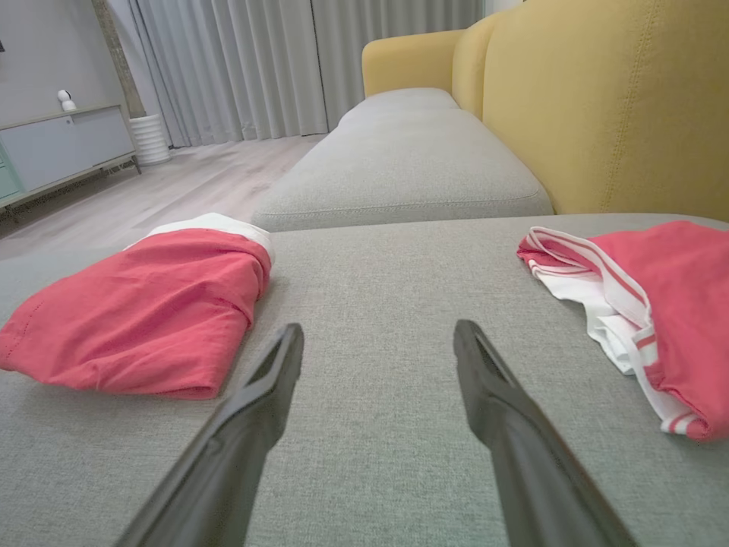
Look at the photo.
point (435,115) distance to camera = 1347 millimeters
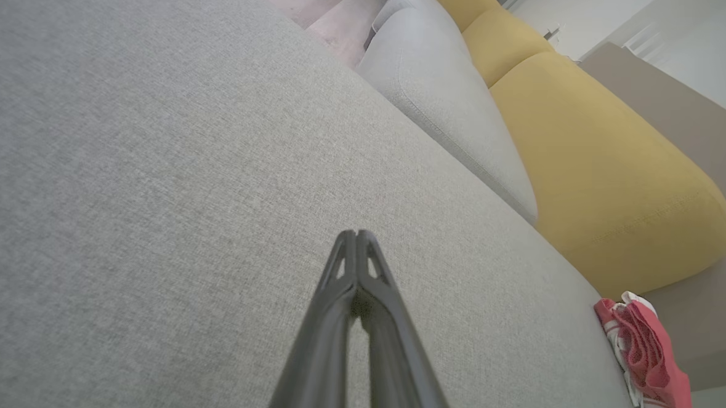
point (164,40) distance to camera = 206 millimeters
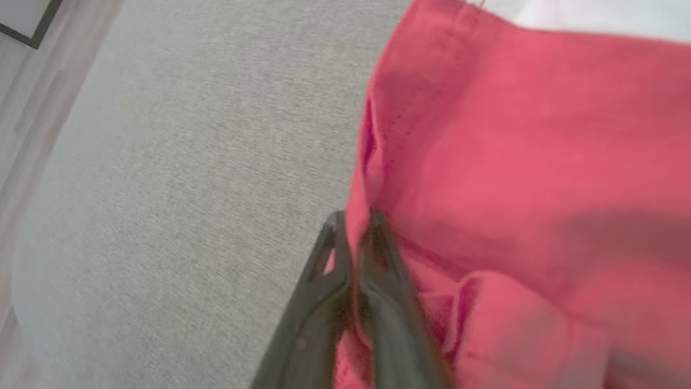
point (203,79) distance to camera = 269 millimeters
